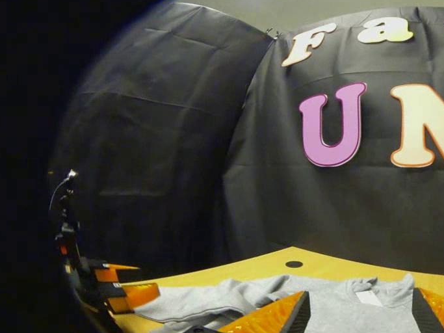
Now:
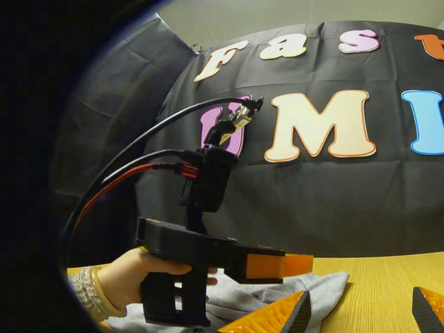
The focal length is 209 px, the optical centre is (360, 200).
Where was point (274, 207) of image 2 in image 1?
[399, 219]
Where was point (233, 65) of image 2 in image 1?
[328, 48]
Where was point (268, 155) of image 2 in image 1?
[395, 158]
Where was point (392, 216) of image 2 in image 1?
out of view
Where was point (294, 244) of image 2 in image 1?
[416, 262]
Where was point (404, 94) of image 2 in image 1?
out of view
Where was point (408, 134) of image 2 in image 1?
out of view
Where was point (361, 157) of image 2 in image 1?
out of view
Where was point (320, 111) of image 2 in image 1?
out of view
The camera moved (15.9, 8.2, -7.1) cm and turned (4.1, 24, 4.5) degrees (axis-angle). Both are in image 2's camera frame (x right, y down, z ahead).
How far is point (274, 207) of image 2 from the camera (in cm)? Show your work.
Same point in image 1: (399, 219)
Lens distortion: too large to triangulate
Depth by eye ≈ 67.3 cm
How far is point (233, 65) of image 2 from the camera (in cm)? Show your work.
Same point in image 1: (328, 48)
Lens distortion: too large to triangulate
Depth by eye ≈ 67.9 cm
